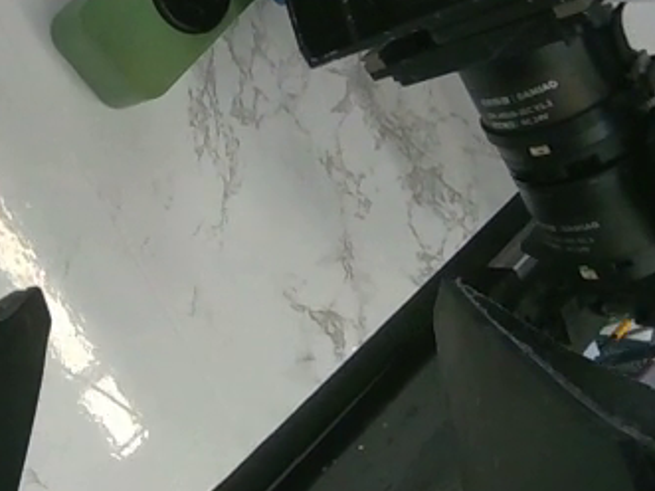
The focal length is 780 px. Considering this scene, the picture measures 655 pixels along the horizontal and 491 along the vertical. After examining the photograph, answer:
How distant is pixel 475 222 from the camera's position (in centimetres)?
46.3

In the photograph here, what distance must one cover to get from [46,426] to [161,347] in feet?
0.188

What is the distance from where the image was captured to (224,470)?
0.355 meters

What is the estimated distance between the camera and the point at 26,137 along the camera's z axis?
0.936ft

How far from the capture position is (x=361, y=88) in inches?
15.64

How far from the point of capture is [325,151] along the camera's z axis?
0.383m

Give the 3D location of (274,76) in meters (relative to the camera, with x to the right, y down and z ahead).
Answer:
(-0.025, -0.079, 0.360)

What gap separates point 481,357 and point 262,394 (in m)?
0.255

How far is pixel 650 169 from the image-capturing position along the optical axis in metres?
0.282

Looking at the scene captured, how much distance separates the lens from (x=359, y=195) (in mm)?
400

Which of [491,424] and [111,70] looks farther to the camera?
[111,70]

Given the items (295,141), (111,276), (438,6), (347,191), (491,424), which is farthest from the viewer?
(347,191)

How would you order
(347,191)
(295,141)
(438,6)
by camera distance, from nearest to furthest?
(438,6) → (295,141) → (347,191)

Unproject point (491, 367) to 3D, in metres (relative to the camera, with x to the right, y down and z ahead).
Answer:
(0.024, 0.018, 0.119)

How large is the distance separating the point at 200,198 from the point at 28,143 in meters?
0.080

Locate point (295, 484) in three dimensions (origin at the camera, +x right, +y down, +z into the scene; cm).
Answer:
(-1.6, 11.7, 38.6)

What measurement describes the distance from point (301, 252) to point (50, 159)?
13.3cm

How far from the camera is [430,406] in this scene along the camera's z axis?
17.35 inches

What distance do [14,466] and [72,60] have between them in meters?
0.204

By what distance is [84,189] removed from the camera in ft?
0.991

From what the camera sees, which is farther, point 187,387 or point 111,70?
point 187,387

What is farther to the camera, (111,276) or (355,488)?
(355,488)
